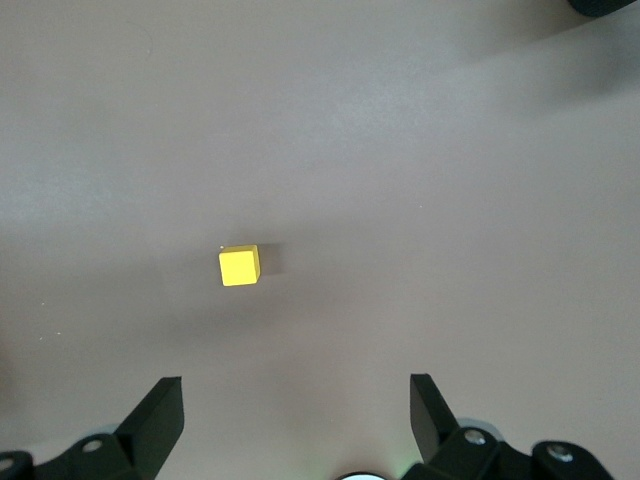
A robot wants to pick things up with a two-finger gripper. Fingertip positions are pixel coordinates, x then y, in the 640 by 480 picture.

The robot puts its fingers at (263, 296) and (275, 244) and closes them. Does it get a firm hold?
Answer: No

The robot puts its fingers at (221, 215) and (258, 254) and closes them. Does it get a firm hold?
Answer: No

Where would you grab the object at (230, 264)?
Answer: [[235, 235], [250, 290]]

